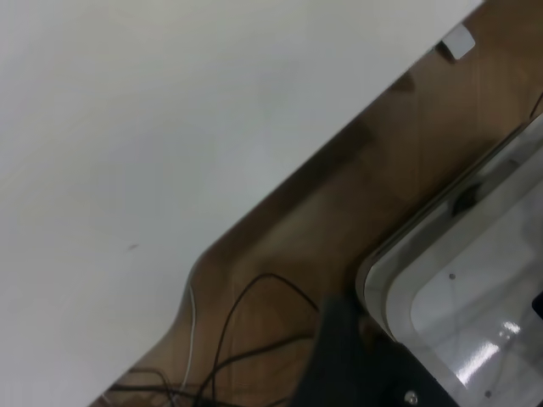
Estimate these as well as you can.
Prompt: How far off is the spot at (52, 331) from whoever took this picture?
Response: around 32.6 centimeters

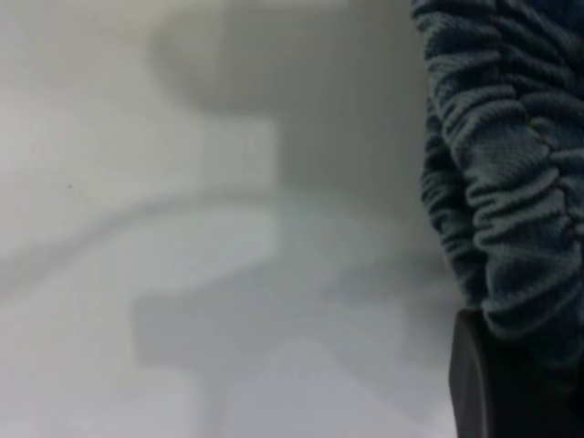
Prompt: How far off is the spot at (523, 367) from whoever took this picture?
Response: around 10.2 centimeters

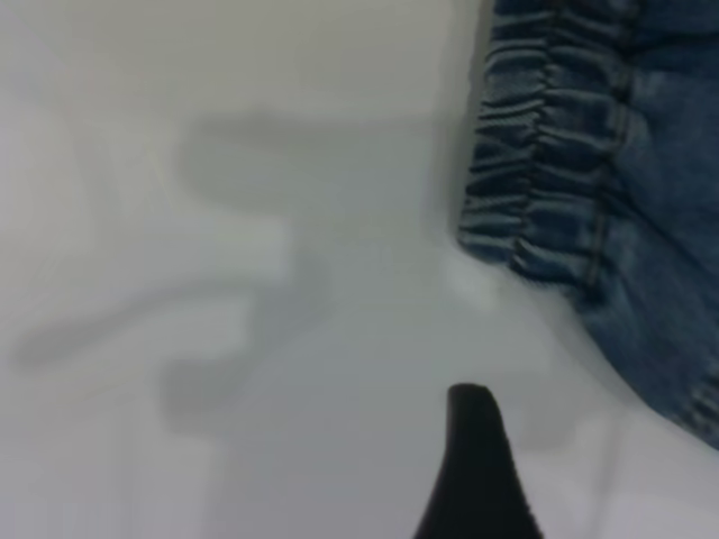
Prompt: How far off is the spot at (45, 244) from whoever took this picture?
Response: around 29.0 centimeters

